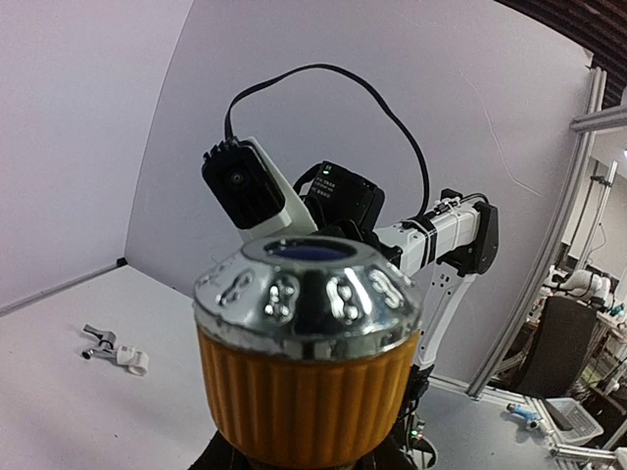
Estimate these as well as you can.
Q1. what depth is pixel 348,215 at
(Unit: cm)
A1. It's 29.0 cm away.

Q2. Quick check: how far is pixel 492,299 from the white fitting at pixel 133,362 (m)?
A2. About 0.771 m.

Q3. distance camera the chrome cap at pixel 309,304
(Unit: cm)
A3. Roughly 4.9 cm from the viewpoint.

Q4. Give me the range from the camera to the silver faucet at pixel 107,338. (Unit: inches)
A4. Depth: 20.5 in.

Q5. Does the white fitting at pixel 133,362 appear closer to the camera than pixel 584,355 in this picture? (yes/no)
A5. Yes

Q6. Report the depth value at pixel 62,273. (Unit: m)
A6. Pixel 62,273 sits about 0.656 m away.

